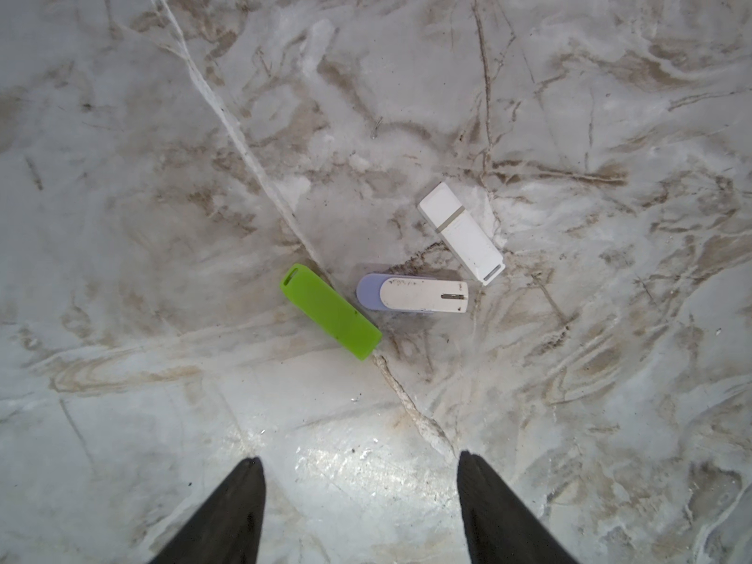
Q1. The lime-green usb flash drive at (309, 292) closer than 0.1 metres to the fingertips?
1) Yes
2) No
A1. 1

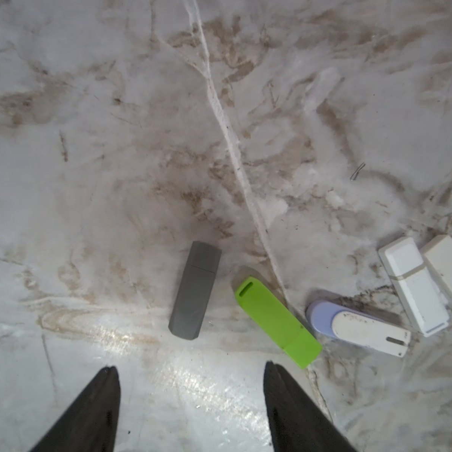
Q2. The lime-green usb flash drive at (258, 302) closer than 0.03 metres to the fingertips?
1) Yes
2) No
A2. 2

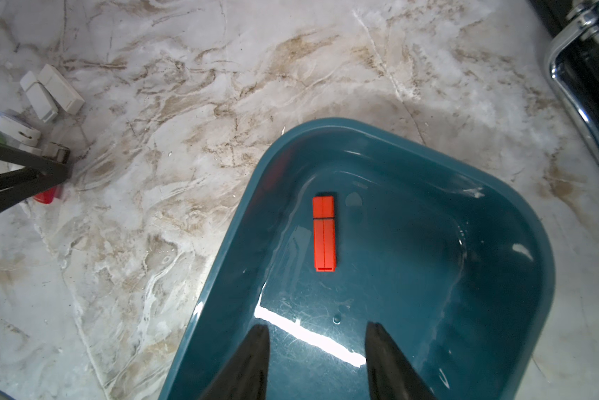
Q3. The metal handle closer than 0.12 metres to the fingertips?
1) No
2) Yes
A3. 1

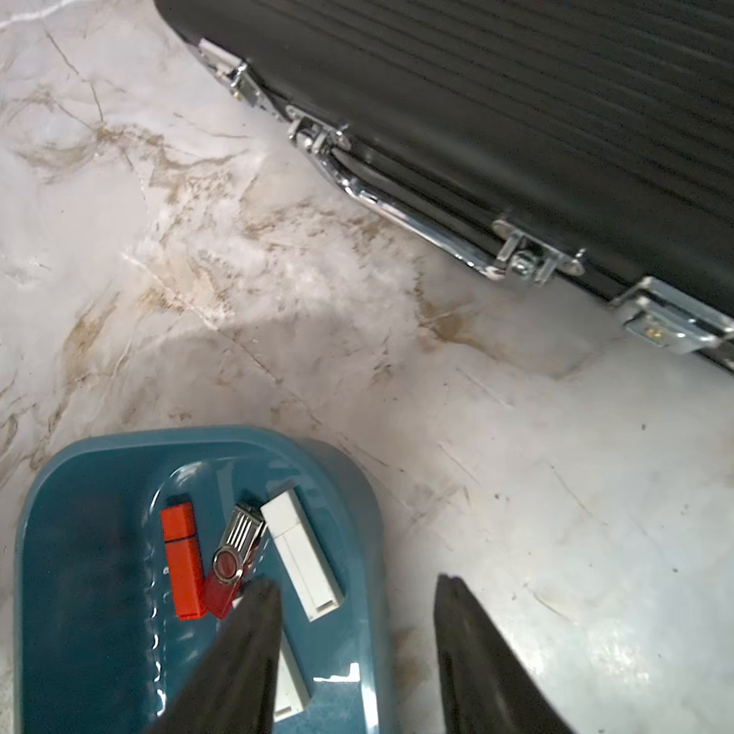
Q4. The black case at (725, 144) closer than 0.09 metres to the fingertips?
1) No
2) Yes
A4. 1

